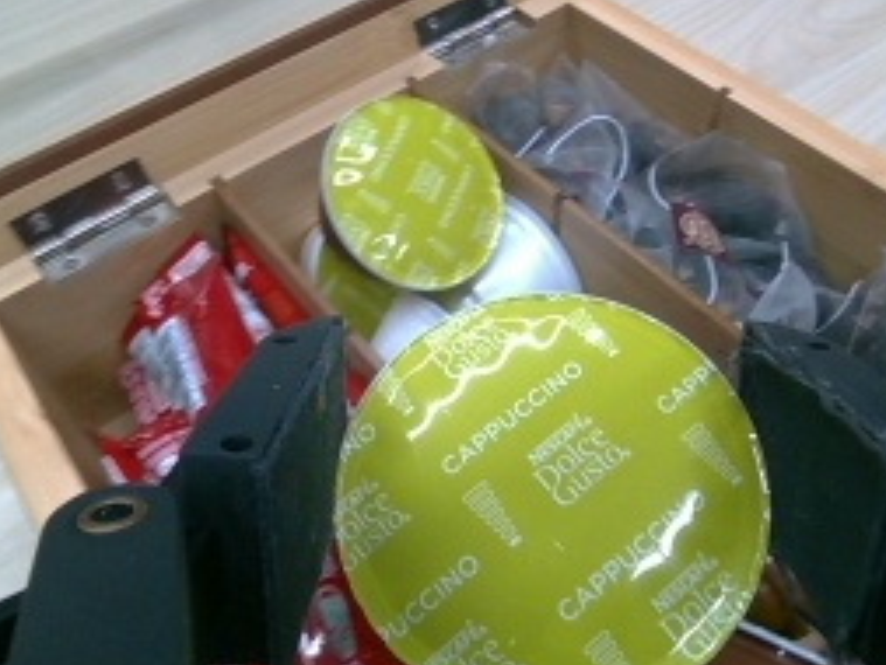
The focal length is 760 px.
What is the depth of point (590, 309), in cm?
9.2
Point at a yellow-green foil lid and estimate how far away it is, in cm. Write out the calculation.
Position in the image: (555, 502)
Opposite edges: (337, 507), (765, 507)
Size in the image = 765 - 337 = 428 px
Real size ≈ 4.8 cm
Distance from the camera = focal length · real size / size in the image = 760 · 4.8 / 428 = 8.5 cm
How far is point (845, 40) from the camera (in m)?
0.372
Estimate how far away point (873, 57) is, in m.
0.362
